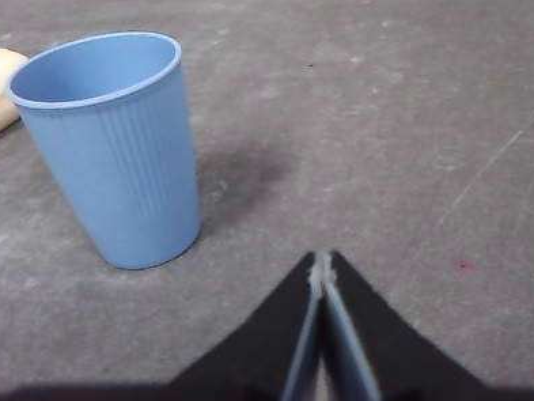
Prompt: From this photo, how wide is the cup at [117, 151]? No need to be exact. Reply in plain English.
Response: 67 millimeters wide.

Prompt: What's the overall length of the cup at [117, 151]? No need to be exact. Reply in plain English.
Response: Around 121 millimeters long.

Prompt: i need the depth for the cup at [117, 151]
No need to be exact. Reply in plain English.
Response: Depth: 266 millimeters.

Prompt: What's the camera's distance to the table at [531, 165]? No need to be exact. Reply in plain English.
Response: Roughly 363 millimeters.

